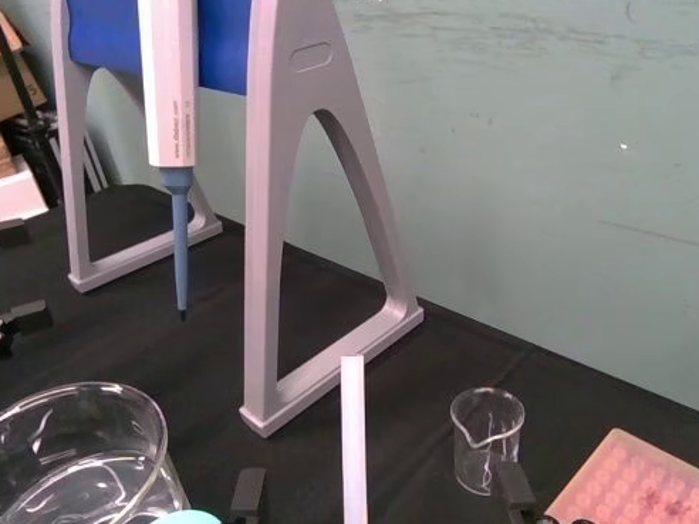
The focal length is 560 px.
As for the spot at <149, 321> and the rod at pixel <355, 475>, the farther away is the spot at <149, 321>.
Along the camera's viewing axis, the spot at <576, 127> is 60 cm out.
